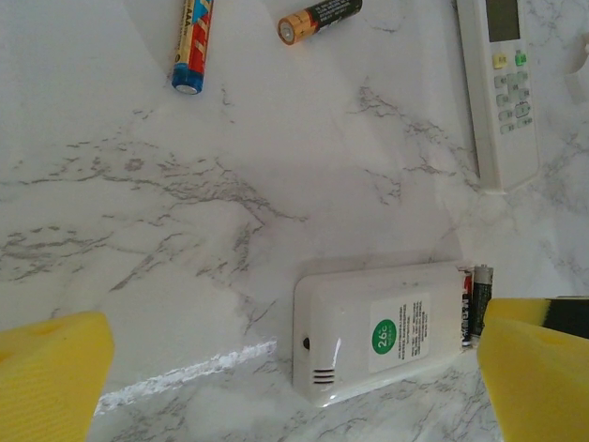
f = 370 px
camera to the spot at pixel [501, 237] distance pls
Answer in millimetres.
253 mm

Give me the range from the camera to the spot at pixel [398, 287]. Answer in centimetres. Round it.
17 cm

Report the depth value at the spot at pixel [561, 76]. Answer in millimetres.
296 mm

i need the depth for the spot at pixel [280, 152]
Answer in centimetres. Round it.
15 cm

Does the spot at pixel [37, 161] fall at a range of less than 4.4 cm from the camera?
no

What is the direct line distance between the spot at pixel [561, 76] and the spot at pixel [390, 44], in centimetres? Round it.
20 cm

